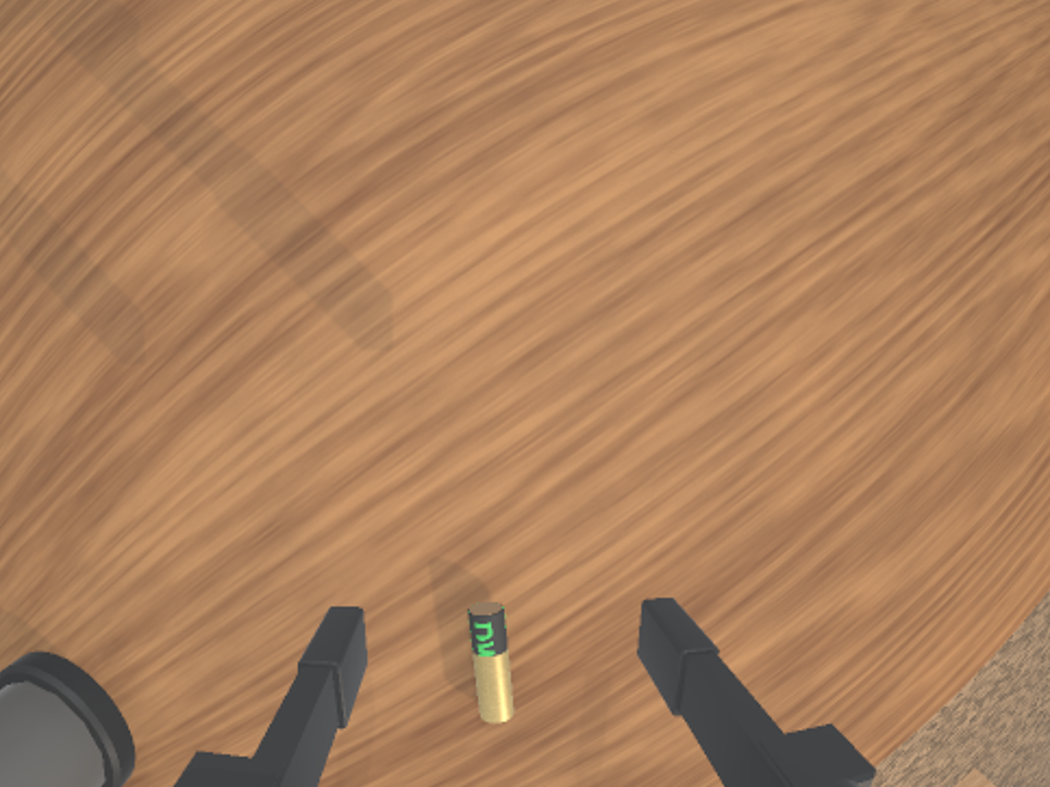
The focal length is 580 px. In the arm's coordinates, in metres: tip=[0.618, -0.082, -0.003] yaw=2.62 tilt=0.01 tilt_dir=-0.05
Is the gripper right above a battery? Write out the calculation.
Battery: pixel (492, 661)
Spot straight below the gripper: (495, 565)
Error right in the picture ≈ -0.002 m
Error up in the picture ≈ -0.035 m
Picture right, in the arm's axes = (cos(yaw), sin(yaw)) = (cos(2.62), sin(2.62)) = (-0.867, 0.498)
Picture up, in the arm's axes = (-sin(yaw), cos(yaw)) = (-0.498, -0.867)
Move = error right × picture right + error up × picture up = -0.002 × (-0.867, 0.498) + (-0.035) × (-0.498, -0.867) = (0.019, 0.029) m
Goal = tip + move = (0.618, -0.082) + (0.019, 0.029) = (0.637, -0.053) m
Length of the move = √(0.019² + 0.029²) = 0.035 m
Lined up (within 0.02 m)? 0.035 ≥ 0.02, so no
